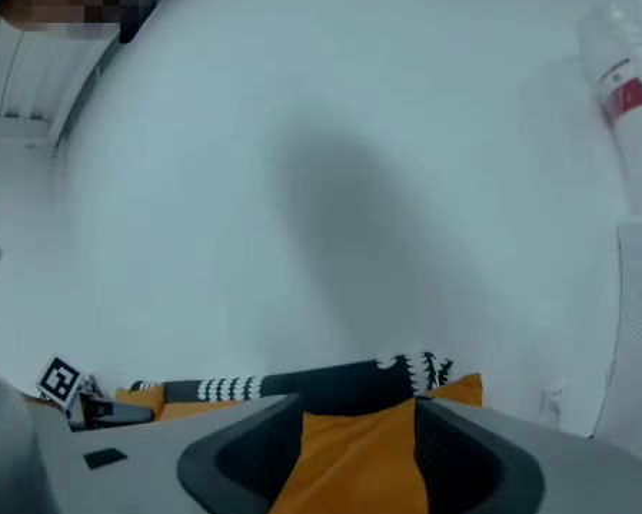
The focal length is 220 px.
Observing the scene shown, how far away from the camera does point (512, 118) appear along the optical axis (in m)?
0.319

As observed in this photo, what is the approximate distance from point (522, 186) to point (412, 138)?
10.02 inches

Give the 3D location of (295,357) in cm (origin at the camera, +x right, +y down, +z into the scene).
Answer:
(-7.5, 26.7, 54.2)

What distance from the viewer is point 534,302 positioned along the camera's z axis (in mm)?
329

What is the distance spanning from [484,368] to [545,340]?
171mm

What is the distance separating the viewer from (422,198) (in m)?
0.407

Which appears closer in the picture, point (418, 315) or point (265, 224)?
point (418, 315)

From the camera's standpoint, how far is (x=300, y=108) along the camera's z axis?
1.583 ft

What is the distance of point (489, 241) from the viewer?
1.191 feet

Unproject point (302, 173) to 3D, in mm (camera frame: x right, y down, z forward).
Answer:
(-45, -191, 492)

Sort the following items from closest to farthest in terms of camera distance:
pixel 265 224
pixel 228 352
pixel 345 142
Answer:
pixel 345 142 < pixel 265 224 < pixel 228 352

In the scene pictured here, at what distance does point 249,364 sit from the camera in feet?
1.980

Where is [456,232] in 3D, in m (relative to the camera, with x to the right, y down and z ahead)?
(0.274, -0.056, 0.387)

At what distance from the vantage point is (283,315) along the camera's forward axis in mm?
541

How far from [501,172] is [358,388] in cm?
56.8

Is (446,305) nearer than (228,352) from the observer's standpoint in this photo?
Yes

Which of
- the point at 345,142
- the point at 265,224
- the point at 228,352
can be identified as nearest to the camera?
the point at 345,142

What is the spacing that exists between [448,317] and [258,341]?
0.505m

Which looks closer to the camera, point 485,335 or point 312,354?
point 485,335

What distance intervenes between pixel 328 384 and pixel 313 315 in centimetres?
17.5

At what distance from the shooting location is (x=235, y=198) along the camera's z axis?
56.3 cm

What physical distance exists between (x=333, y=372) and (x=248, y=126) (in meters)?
0.674

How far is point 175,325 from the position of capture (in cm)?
71.6
